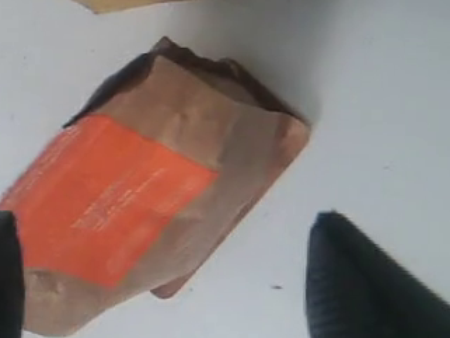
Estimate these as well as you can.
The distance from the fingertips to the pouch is 14.4 cm.
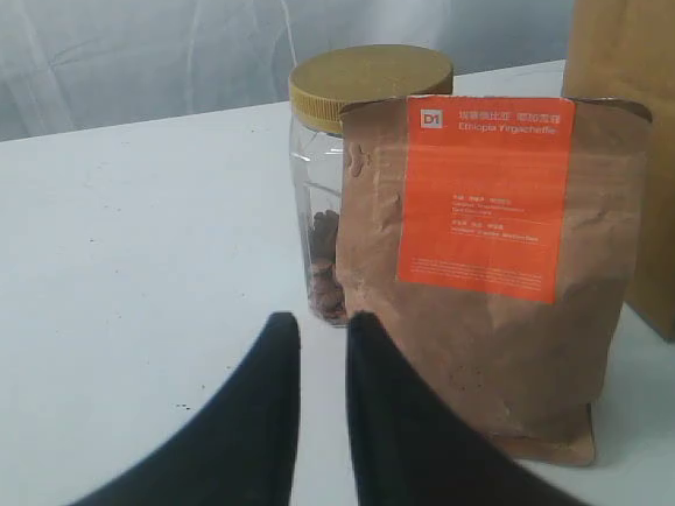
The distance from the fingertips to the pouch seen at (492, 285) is 15.1 cm.
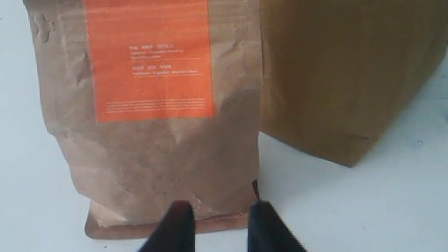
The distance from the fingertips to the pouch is 13.5 cm.
